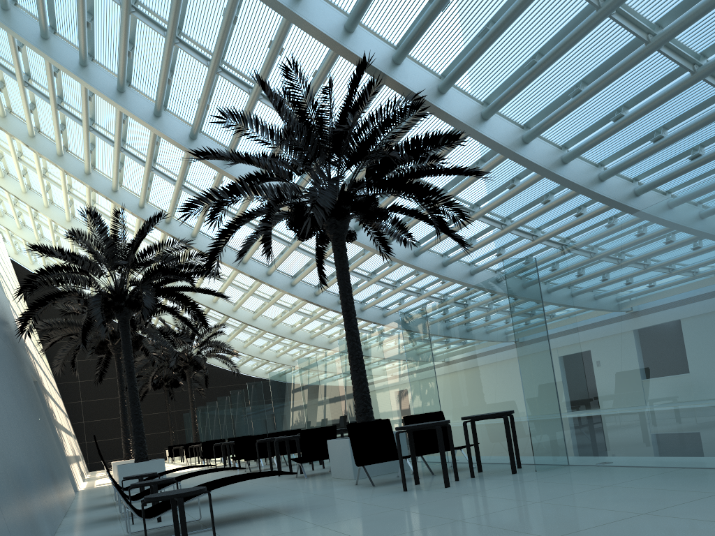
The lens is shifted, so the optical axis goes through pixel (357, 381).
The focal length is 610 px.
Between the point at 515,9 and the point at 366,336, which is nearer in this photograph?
the point at 515,9

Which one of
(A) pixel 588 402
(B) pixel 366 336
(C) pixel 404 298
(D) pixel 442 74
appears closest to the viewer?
(A) pixel 588 402

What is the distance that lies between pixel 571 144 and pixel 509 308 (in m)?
5.58

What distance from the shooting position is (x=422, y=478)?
332 inches

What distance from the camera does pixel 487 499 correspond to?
5.87m

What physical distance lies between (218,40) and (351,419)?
7808mm

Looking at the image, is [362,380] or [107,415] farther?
[107,415]

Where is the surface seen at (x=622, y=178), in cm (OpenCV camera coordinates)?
(552, -423, 1269)

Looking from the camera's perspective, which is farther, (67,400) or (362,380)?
(67,400)

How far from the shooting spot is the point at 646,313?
6.29 m

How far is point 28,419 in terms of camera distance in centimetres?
1022

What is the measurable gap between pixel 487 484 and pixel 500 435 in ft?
6.41

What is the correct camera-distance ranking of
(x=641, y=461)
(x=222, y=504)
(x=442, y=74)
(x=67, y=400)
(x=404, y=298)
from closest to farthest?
(x=641, y=461) → (x=222, y=504) → (x=442, y=74) → (x=404, y=298) → (x=67, y=400)

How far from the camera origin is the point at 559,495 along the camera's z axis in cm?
551

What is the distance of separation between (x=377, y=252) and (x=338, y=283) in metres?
6.99

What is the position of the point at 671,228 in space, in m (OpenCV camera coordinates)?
(3.06, -1.49, 5.93)

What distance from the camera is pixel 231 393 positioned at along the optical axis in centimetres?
2311

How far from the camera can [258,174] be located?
1068cm

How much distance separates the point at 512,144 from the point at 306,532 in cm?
900

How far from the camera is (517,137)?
37.8 feet

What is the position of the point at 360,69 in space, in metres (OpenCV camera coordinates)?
(0.05, -4.95, 9.66)

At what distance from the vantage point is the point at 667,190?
42.7ft

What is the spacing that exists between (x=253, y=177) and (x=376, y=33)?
3.29 meters
